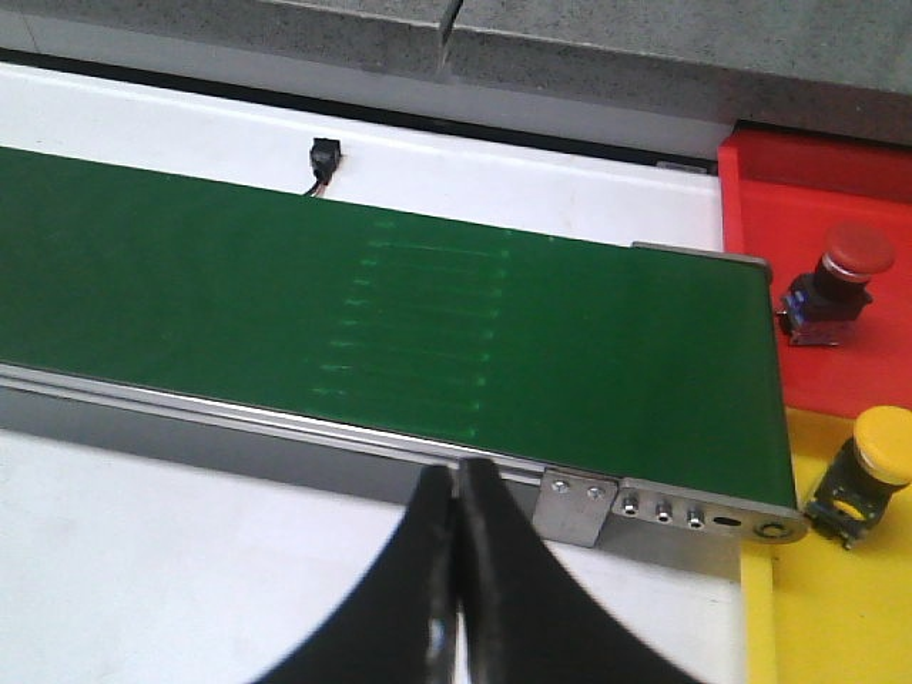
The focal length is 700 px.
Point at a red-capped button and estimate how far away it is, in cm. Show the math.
Pixel: (859, 248)
Edges: (827, 249), (894, 249)
Size in the image = 894 − 827 = 67 px
Physical size ≈ 3.6 cm
Distance from the camera = focal length × physical size / size in the image = 700 × 3.6 / 67 = 37.6 cm
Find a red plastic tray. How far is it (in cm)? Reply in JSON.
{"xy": [790, 185], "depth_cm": 54.6}
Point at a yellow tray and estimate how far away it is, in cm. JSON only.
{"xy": [828, 613], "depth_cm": 34.2}
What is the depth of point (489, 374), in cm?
34.2
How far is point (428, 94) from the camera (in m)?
0.563
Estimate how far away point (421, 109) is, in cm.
57.7
